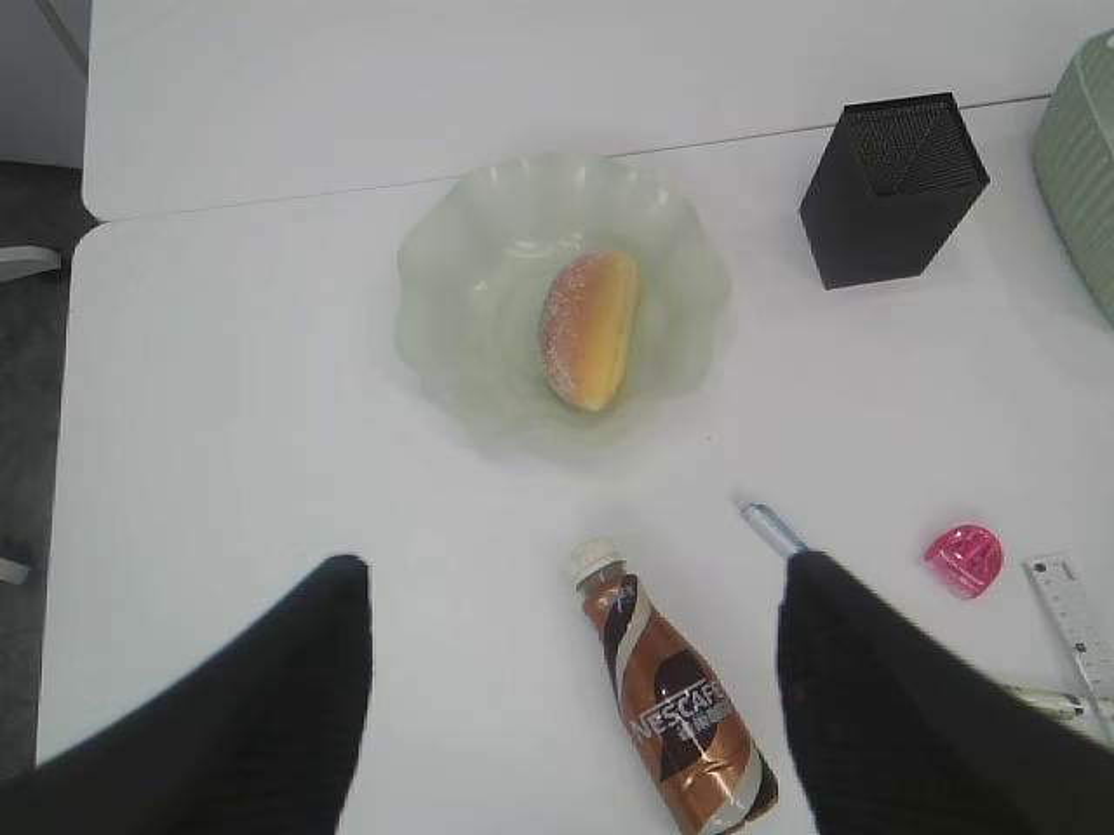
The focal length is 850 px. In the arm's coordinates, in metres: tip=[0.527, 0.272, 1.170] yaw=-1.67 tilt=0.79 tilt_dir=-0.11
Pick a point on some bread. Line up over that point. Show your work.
Bread: at (589, 308)
Spot straight below the gripper: (556, 736)
Offset right in the picture ~ 0.019 m
Offset up in the picture ~ 0.248 m
Picture right, in the arm's axes = (cos(yaw), sin(yaw)) = (cos(-1.67), sin(-1.67)) = (-0.099, -0.995)
Picture up, in the arm's axes = (-sin(yaw), cos(yaw)) = (0.995, -0.099)
Move = offset right * picture right + offset up * picture up = 0.019 * (-0.099, -0.995) + 0.248 * (0.995, -0.099) = (0.245, -0.043) m
Goal = tip + move = (0.527, 0.272) + (0.245, -0.043) = (0.772, 0.229) m
Distance to move = sqrt(0.245**2 + (-0.043)**2) = 0.249 m
Lined up already (within 0.02 m)? 0.249 >= 0.02, so no
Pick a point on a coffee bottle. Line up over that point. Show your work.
Coffee bottle: at (702, 757)
Spot straight below the gripper: (556, 736)
Offset right in the picture ~ 0.075 m
Offset up in the picture ~ -0.012 m
Picture right, in the arm's axes = (cos(yaw), sin(yaw)) = (cos(-1.67), sin(-1.67)) = (-0.099, -0.995)
Picture up, in the arm's axes = (-sin(yaw), cos(yaw)) = (0.995, -0.099)
Move = offset right * picture right + offset up * picture up = 0.075 * (-0.099, -0.995) + (-0.012) * (0.995, -0.099) = (-0.019, -0.073) m
Goal = tip + move = (0.527, 0.272) + (-0.019, -0.073) = (0.508, 0.199) m
Distance to move = sqrt((-0.019)**2 + (-0.073)**2) = 0.075 m
Lined up already (within 0.02 m)? 0.075 >= 0.02, so no
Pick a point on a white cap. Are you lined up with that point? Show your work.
White cap: at (594, 555)
Spot straight below the gripper: (556, 736)
Offset right in the picture ~ 0.022 m
Offset up in the picture ~ 0.097 m
Picture right, in the arm's axes = (cos(yaw), sin(yaw)) = (cos(-1.67), sin(-1.67)) = (-0.099, -0.995)
Picture up, in the arm's axes = (-sin(yaw), cos(yaw)) = (0.995, -0.099)
Move = offset right * picture right + offset up * picture up = 0.022 * (-0.099, -0.995) + 0.097 * (0.995, -0.099) = (0.094, -0.031) m
Goal = tip + move = (0.527, 0.272) + (0.094, -0.031) = (0.621, 0.241) m
Distance to move = sqrt(0.094**2 + (-0.031)**2) = 0.099 m
Lined up (within 0.02 m)? 0.099 >= 0.02, so no
